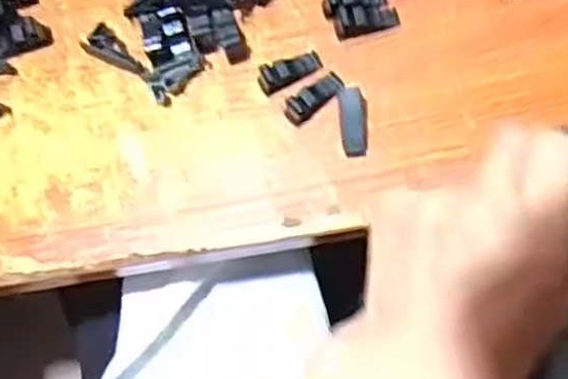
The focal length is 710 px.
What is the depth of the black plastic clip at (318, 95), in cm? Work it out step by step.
Edge pixels: (285, 117), (341, 79)
Actual size ≈ 3.1 cm
Size in the image = √((341 - 285)² + (117 - 79)²) = 68 px
Depth = focal length · actual size / size in the image = 710 · 3.1 / 68 = 32.4 cm
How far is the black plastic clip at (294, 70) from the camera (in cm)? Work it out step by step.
Edge pixels: (258, 84), (317, 54)
Actual size ≈ 3.1 cm
Size in the image = √((317 - 258)² + (84 - 54)²) = 66 px
Depth = focal length · actual size / size in the image = 710 · 3.1 / 66 = 33.3 cm
